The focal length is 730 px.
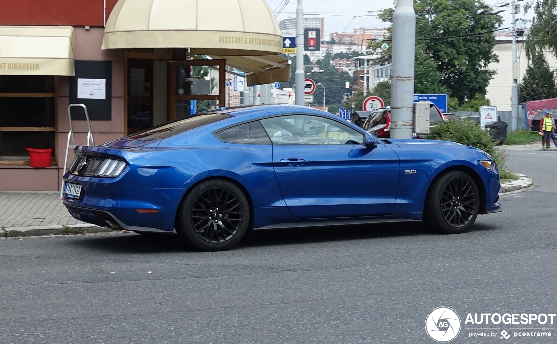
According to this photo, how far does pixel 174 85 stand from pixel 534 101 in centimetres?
3885

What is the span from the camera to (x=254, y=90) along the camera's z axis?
48.9 meters

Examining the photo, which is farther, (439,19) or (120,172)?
(439,19)

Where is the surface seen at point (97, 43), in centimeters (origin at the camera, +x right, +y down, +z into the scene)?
(-306, -217, 1238)

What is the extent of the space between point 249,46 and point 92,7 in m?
2.75

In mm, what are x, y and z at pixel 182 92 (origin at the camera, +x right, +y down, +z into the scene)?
(-1793, -1487, 13648)

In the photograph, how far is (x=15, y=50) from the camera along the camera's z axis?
11500mm

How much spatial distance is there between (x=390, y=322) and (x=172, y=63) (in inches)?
375

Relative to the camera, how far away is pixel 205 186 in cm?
689

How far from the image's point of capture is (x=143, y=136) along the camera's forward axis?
294 inches

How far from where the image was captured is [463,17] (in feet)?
227

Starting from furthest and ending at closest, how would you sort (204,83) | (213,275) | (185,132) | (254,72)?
(254,72), (204,83), (185,132), (213,275)

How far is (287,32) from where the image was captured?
54.1 metres

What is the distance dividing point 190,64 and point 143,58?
914 millimetres

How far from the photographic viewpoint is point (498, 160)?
14750 mm

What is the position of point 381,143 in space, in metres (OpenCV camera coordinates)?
(1.10, -0.30, 7.83)

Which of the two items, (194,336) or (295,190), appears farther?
(295,190)

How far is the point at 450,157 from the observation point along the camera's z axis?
312 inches

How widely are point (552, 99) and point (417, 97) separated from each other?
1537 cm

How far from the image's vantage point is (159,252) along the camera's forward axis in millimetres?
7168

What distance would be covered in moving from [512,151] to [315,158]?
2559cm

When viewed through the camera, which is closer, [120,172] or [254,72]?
[120,172]

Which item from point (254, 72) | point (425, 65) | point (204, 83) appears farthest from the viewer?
point (425, 65)
